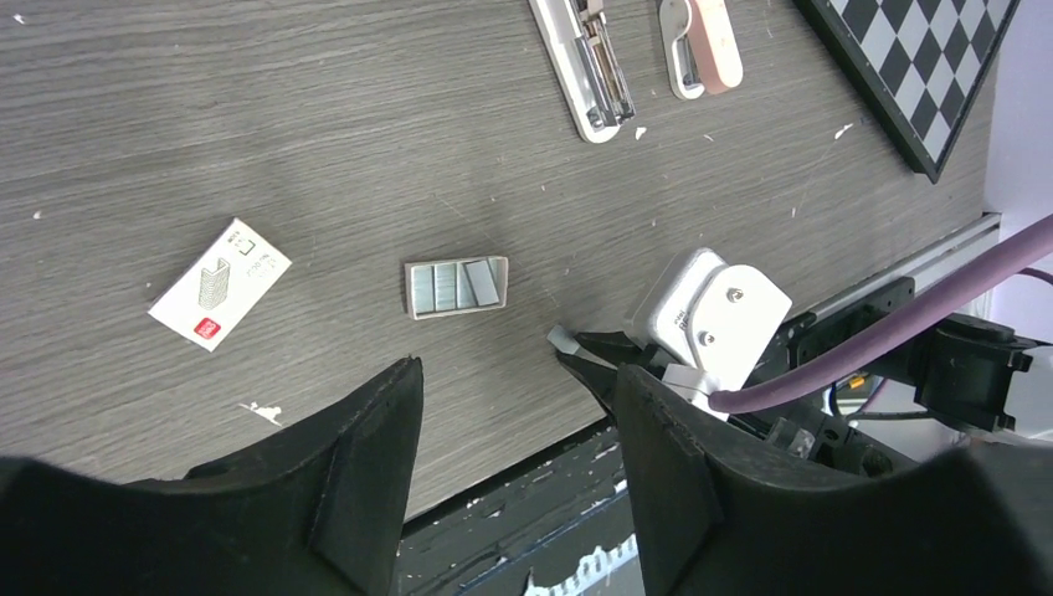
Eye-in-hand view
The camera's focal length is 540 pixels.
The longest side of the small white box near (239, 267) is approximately 5 centimeters.
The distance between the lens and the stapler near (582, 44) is 29 centimeters.
